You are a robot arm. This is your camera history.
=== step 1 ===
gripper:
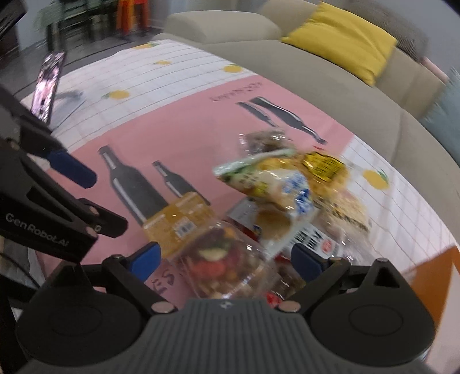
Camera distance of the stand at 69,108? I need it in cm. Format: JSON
{"answer_cm": 32.5}
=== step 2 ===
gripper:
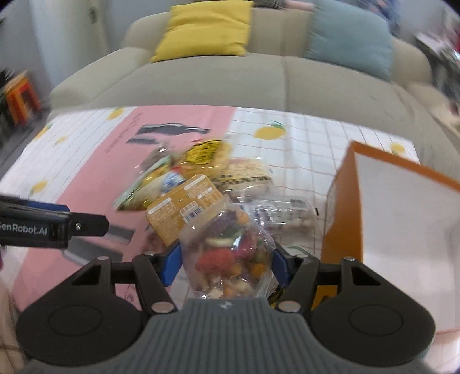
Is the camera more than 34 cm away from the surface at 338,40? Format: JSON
{"answer": true}
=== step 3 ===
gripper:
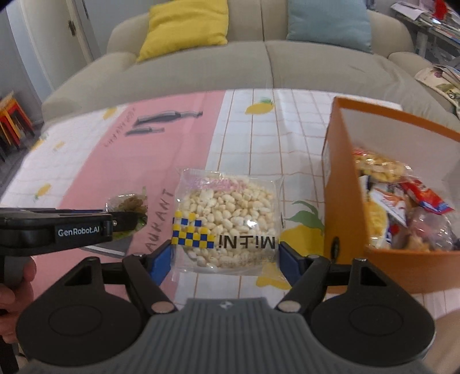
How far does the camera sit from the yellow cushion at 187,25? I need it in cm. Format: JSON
{"answer_cm": 77.1}
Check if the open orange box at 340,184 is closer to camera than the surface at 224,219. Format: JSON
{"answer": false}
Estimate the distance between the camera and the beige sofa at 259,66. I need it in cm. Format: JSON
{"answer_cm": 62.2}
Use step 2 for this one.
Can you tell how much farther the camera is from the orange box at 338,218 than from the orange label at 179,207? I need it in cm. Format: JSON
{"answer_cm": 5.4}
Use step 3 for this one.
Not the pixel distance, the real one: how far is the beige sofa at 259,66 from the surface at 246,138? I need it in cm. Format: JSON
{"answer_cm": 41.3}
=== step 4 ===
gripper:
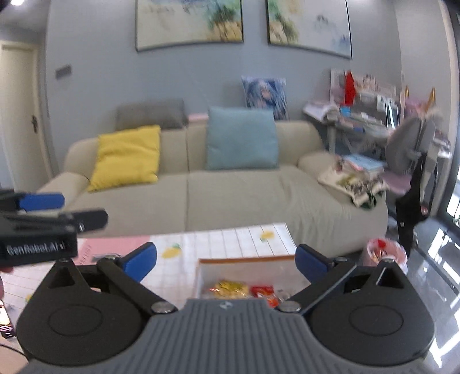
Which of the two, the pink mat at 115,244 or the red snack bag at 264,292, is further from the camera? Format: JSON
{"answer": "pink mat"}
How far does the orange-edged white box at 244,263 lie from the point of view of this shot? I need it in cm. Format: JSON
{"answer_cm": 49.6}
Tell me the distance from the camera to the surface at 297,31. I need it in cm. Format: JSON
{"answer_cm": 125.9}
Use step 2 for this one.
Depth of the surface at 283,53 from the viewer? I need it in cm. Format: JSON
{"answer_cm": 92.8}
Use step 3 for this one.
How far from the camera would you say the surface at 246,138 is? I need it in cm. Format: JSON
{"answer_cm": 37.5}
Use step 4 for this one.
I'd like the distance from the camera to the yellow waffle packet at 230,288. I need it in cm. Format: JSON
{"answer_cm": 47.3}
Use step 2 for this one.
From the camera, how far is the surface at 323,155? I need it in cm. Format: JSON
{"answer_cm": 38.2}
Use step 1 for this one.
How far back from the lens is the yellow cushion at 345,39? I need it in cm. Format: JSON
{"answer_cm": 65.2}
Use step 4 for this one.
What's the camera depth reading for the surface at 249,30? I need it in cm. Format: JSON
{"answer_cm": 125.8}
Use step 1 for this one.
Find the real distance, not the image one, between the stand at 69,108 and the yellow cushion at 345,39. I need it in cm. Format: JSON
{"answer_cm": 102.3}
